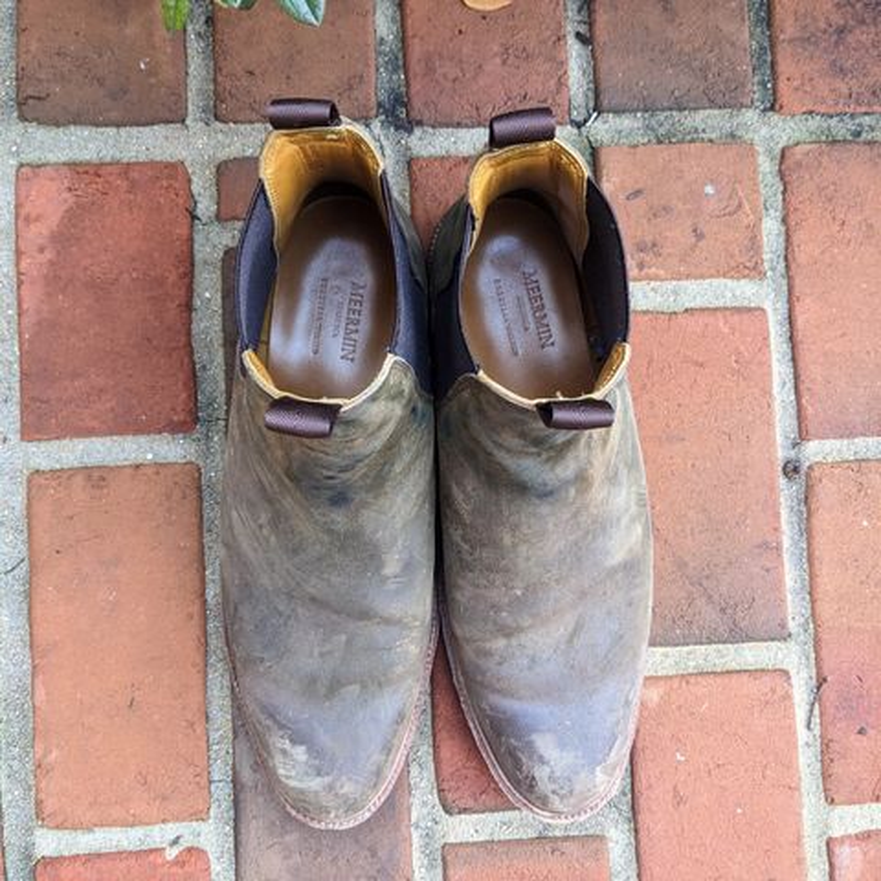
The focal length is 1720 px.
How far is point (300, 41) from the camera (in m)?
0.93
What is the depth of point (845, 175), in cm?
95.0
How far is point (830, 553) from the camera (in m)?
0.94
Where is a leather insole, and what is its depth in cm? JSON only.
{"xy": [333, 300], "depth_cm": 88.6}
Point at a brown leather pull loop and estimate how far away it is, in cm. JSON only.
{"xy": [577, 413], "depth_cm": 77.4}
